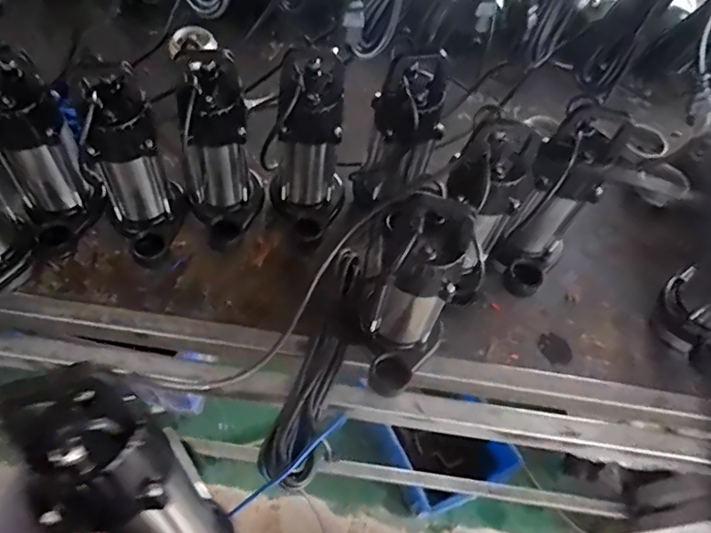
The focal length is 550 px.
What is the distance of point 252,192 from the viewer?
2.866 feet

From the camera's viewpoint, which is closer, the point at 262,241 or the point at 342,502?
the point at 262,241

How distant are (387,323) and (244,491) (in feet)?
2.759

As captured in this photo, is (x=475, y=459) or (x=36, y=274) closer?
(x=36, y=274)

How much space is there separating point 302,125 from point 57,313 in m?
0.452

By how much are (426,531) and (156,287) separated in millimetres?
1027

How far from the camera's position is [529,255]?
882mm

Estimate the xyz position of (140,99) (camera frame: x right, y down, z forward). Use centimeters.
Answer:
(-27.1, -20.9, 67.4)

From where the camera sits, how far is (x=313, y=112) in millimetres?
722

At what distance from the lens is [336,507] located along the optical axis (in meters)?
1.430

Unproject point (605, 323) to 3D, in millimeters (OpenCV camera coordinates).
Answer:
(403, 93, 908)

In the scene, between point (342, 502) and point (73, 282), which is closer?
point (73, 282)

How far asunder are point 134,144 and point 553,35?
0.539 m

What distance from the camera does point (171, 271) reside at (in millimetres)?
848

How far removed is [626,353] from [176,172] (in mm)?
766

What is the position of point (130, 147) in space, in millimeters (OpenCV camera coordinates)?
(-292, -155, 696)

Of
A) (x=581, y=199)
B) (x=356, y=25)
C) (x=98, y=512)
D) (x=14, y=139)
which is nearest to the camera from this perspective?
(x=98, y=512)

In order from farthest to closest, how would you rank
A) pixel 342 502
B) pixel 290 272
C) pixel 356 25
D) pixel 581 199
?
pixel 342 502 > pixel 290 272 > pixel 581 199 > pixel 356 25

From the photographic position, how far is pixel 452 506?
1.442 meters

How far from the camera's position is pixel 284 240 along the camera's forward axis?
894 millimetres

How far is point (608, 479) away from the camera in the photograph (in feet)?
5.086

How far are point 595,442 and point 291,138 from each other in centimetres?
60.9

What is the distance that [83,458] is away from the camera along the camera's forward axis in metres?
0.347
